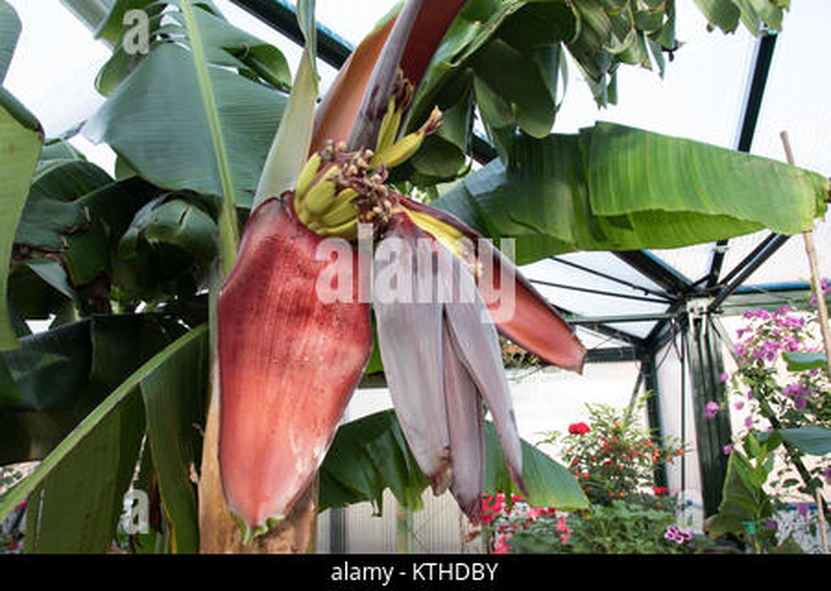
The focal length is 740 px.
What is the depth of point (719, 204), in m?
1.006
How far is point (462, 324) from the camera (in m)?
0.671
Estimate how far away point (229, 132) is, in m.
1.009
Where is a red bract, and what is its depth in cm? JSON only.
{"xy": [281, 366], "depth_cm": 61.5}
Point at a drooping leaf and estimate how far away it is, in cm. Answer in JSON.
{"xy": [397, 468], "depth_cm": 117.4}
